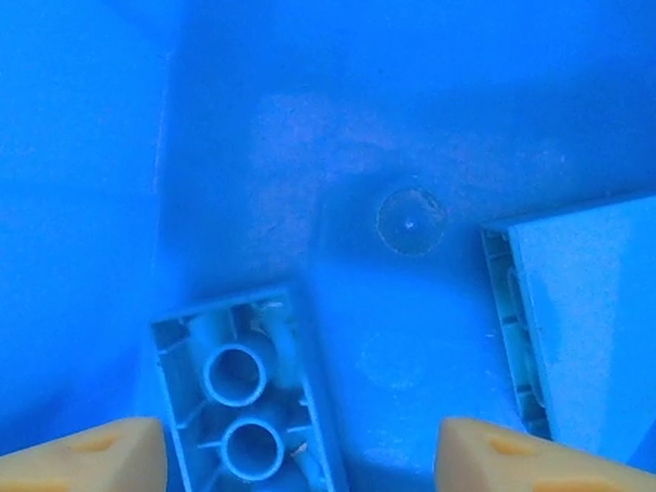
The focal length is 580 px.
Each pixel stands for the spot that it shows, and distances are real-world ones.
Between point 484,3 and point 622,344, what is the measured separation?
3.11 inches

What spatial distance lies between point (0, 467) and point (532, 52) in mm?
128

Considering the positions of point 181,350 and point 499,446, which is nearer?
point 499,446

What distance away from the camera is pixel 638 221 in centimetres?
10.3

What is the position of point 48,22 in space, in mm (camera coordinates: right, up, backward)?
(-45, 36, -90)

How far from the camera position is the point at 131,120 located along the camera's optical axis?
123 mm

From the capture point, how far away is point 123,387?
13.4 centimetres

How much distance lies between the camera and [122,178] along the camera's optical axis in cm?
12.2

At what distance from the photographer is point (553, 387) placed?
0.11m

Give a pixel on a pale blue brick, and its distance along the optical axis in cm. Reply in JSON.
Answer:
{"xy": [250, 446], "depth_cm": 13.6}

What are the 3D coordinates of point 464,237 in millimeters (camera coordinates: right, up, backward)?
(31, 2, -136)

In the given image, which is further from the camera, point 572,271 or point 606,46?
point 606,46

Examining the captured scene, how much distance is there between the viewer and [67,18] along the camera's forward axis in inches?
3.75

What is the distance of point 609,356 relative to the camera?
0.343 feet

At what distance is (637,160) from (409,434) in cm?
8.1

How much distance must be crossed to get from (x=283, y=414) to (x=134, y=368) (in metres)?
0.04

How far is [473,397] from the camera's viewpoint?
138mm

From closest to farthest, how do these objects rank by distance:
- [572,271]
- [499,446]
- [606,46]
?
[499,446]
[572,271]
[606,46]
